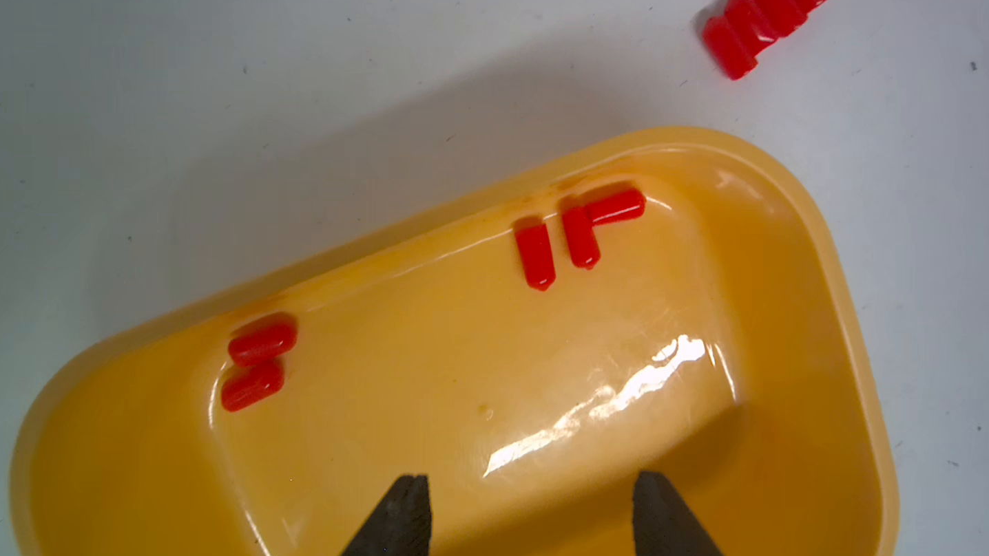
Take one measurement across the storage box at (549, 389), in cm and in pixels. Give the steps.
Physical size: about 24.2 cm
Edge pixels: (43, 389), (876, 389)
Size in the image = 876 - 43 = 833 px
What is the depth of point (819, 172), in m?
0.20
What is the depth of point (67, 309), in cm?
18.9
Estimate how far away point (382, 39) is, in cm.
18.3
